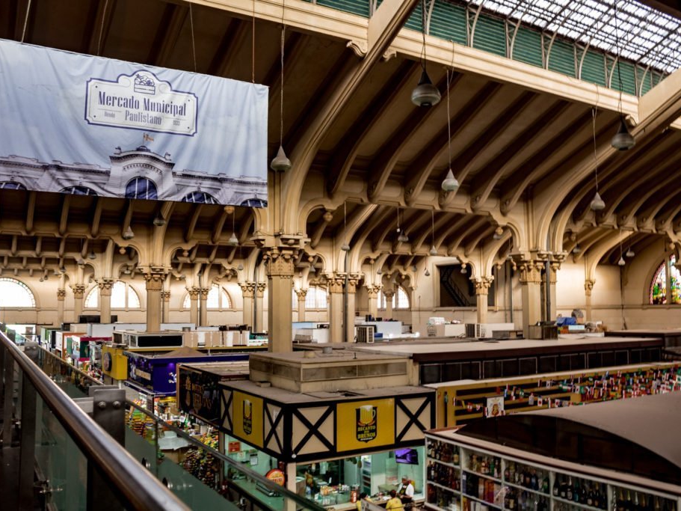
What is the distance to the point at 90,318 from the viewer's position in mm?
32711

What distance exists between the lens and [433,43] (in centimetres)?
1371

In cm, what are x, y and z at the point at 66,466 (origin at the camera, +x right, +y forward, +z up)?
(-115, 257, -88)

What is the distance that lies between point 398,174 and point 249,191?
10.0m

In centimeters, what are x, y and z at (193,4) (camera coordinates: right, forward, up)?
(-270, 1126, 461)

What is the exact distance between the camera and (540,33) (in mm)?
16175

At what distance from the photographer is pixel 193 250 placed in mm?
35616

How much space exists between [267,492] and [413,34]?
12.6m

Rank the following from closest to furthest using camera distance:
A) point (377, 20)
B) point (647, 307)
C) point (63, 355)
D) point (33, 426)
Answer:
point (33, 426) < point (377, 20) < point (63, 355) < point (647, 307)

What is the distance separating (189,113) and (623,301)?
36.3 metres

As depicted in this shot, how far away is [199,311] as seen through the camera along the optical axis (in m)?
42.6

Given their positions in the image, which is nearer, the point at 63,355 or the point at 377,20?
the point at 377,20

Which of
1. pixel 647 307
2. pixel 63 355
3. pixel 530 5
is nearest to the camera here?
pixel 530 5

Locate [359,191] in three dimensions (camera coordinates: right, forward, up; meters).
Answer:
(0.59, 18.96, 2.01)

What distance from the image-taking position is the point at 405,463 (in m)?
14.6

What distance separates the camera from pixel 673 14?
7.57 m

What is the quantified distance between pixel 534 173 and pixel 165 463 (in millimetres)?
18864

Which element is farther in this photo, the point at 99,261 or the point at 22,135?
the point at 99,261

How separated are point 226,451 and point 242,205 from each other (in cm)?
765

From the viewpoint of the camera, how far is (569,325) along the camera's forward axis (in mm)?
24370

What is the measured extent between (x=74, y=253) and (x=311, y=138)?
2262 cm

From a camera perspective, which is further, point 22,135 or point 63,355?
point 63,355

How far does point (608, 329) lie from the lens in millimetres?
36916
